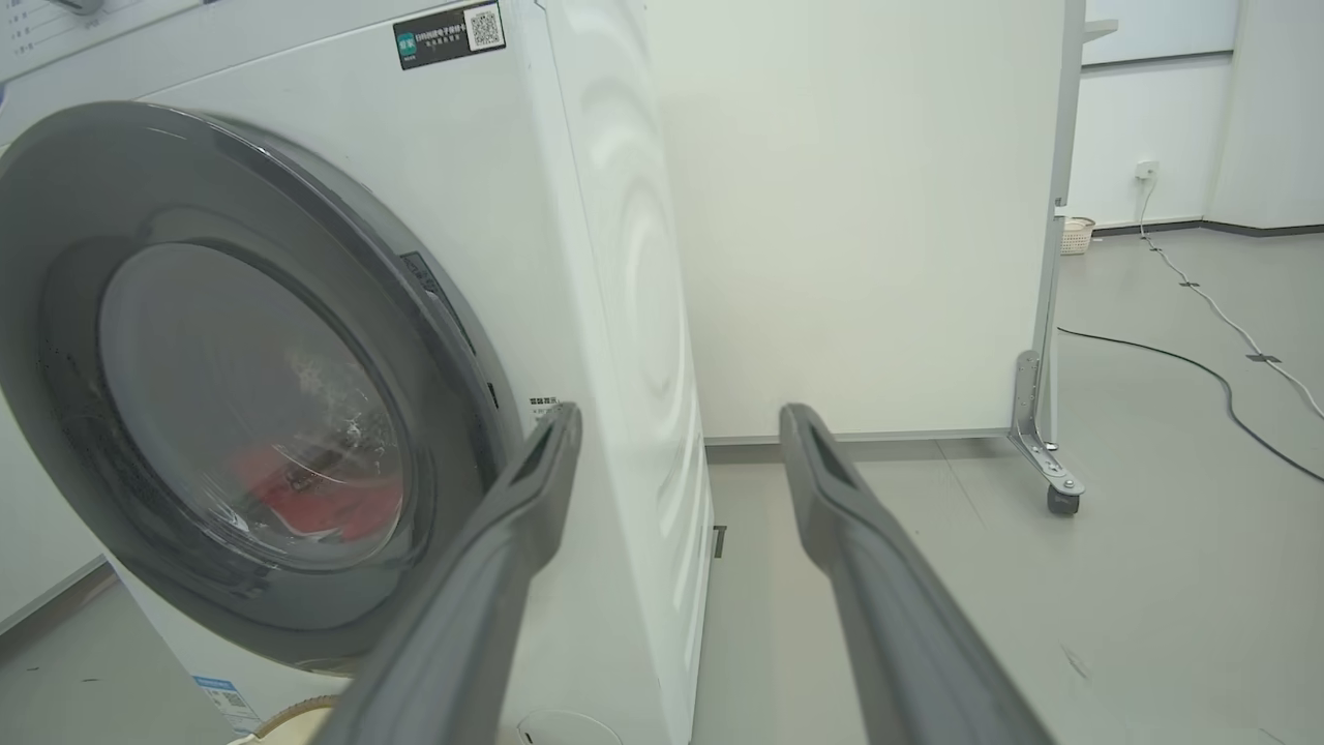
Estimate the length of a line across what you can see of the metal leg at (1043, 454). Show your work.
Real span ≈ 22.7 cm
Endpoints: (1016, 371), (1063, 513)
Span in pixels = √((1063 - 1016)² + (513 - 371)²) = 150 px
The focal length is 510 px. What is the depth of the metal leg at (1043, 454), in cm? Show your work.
Depth = focal length × real span / span in pixels = 510 × 22.7 / 150 = 77.2 cm
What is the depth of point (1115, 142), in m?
1.978
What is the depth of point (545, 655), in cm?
42.8
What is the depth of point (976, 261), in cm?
76.2
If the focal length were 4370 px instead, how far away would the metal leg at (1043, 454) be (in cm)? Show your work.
Depth = focal length × real span / span in pixels = 4370 × 22.7 / 150 = 661.3 cm
